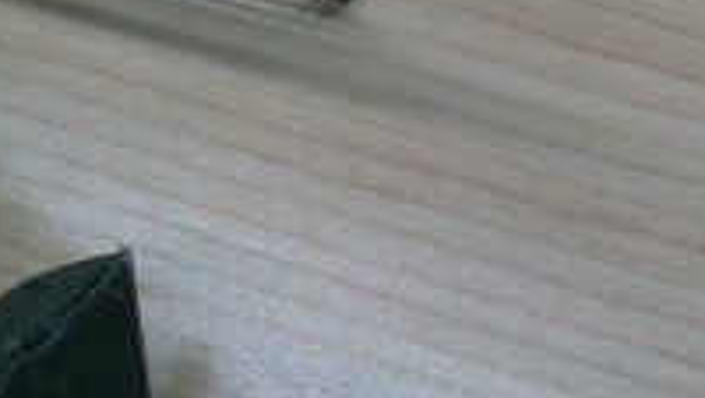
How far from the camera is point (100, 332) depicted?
78 millimetres

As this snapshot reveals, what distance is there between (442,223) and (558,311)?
0.81 inches

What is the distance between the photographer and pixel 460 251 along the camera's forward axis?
0.11 meters

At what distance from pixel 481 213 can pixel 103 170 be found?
0.06 m

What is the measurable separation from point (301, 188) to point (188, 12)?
40mm

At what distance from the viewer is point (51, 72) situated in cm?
12.9

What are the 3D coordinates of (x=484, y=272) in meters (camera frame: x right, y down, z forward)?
(0.018, 0.010, 0.104)

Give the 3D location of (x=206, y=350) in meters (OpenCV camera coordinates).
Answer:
(-0.019, 0.020, 0.103)

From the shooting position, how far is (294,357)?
101 millimetres

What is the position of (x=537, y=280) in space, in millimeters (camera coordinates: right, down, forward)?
(25, 11, 102)

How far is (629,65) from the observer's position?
0.386 ft

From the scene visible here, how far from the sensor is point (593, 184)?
4.25 inches

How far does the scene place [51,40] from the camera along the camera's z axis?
0.435 ft

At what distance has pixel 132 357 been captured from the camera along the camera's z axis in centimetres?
8.3

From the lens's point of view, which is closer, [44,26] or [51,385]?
[51,385]

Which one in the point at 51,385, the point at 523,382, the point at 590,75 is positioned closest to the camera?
the point at 51,385

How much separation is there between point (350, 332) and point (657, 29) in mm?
70

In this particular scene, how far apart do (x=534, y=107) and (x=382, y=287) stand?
0.04m

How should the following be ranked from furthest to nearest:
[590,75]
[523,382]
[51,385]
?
1. [590,75]
2. [523,382]
3. [51,385]

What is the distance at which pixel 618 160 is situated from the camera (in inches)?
4.31

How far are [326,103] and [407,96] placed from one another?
1.3cm

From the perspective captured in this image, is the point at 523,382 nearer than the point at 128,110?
Yes
